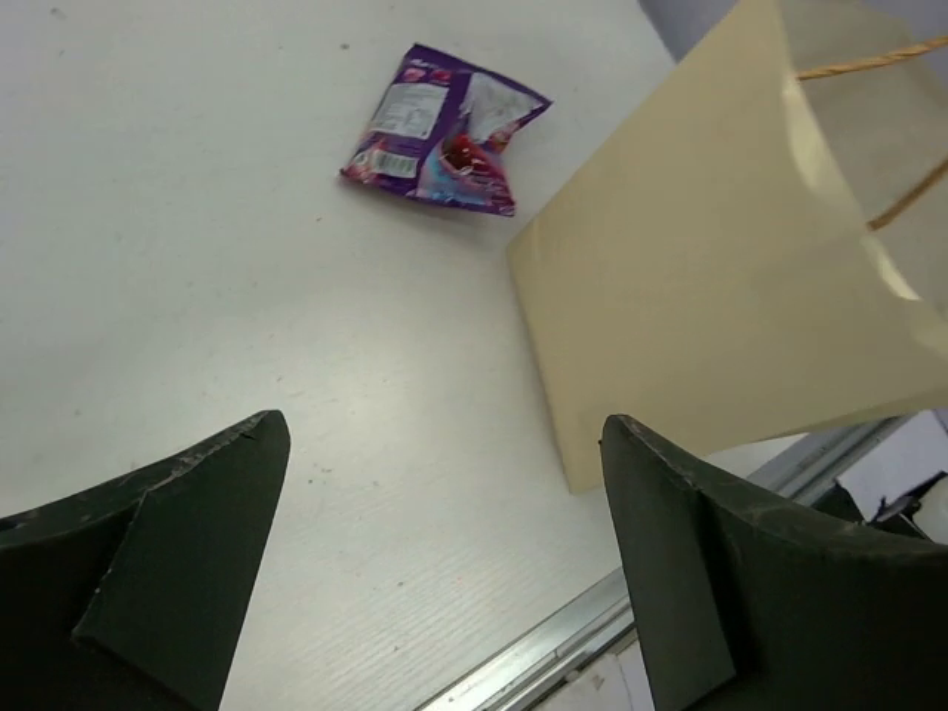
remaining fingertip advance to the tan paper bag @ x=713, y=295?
125 millimetres

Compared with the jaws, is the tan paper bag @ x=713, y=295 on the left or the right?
Right

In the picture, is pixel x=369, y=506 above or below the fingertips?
Below

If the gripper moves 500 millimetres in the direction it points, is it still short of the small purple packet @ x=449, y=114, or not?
No

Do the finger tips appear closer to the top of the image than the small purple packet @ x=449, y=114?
No

